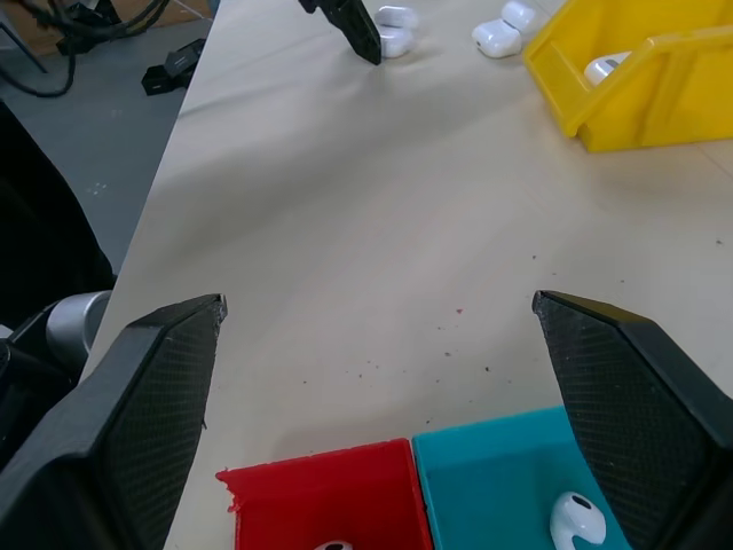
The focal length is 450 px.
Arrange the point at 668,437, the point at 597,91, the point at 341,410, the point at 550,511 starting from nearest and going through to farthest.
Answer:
the point at 668,437 → the point at 550,511 → the point at 341,410 → the point at 597,91

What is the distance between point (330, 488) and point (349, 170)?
22.8 centimetres

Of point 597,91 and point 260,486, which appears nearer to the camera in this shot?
point 260,486

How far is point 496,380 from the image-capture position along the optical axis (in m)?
0.211

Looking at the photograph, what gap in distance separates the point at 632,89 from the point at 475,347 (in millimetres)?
189

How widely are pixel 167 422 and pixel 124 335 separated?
0.052 feet

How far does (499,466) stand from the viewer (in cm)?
17.3

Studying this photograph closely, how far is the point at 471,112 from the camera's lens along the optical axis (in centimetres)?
37.2

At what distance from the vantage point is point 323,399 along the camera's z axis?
219 millimetres

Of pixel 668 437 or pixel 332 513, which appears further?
pixel 332 513

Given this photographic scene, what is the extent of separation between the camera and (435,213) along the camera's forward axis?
0.289m

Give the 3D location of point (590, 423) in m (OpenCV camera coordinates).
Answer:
(0.042, 0.027, 0.082)

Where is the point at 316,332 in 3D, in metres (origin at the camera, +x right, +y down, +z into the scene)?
(-0.024, 0.032, 0.243)

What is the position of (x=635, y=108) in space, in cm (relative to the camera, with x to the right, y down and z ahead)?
(17.2, -10.3, 28.2)

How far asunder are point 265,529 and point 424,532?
0.218 ft

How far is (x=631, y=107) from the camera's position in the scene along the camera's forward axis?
281 mm

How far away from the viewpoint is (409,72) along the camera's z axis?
43.8cm

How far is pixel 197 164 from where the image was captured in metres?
0.375

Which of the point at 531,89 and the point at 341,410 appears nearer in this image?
the point at 341,410

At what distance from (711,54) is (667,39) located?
0.101 feet

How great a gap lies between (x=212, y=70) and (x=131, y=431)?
53.1cm

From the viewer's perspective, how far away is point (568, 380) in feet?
0.296

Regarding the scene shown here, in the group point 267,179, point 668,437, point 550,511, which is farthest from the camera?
point 267,179
